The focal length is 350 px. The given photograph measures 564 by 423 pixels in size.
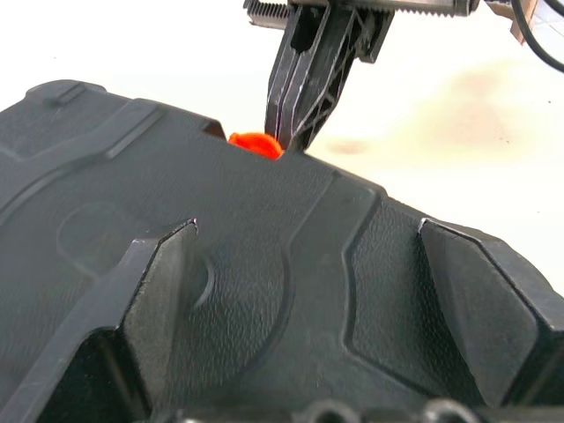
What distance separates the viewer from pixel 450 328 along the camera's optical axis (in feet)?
0.280

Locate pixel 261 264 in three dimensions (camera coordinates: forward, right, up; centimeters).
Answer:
(10.4, -0.6, -1.6)

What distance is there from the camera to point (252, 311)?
9.5cm

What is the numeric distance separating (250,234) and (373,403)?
57mm

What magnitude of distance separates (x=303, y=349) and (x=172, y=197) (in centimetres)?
6.7

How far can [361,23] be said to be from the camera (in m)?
0.139

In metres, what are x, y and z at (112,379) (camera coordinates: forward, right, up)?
(0.061, -0.030, -0.030)

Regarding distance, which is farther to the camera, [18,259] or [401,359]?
[18,259]

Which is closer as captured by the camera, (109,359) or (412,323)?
(109,359)

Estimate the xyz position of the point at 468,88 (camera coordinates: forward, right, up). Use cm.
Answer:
(21.5, 11.6, 7.8)

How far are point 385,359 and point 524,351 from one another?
34 mm

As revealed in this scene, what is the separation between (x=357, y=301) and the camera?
0.317 feet

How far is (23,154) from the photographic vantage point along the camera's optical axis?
13.9cm

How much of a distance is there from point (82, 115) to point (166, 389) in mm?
124

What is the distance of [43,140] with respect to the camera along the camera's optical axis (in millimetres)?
143

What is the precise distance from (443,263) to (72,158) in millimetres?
134

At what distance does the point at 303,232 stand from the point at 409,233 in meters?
0.033

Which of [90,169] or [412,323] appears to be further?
[90,169]

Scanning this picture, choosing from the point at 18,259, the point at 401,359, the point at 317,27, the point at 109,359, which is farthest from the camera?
the point at 317,27

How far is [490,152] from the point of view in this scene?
0.606 feet

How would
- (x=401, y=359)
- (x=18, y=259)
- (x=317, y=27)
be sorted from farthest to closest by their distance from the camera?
(x=317, y=27) > (x=18, y=259) > (x=401, y=359)

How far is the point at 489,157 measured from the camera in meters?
0.183

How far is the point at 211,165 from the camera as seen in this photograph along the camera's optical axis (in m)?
0.129
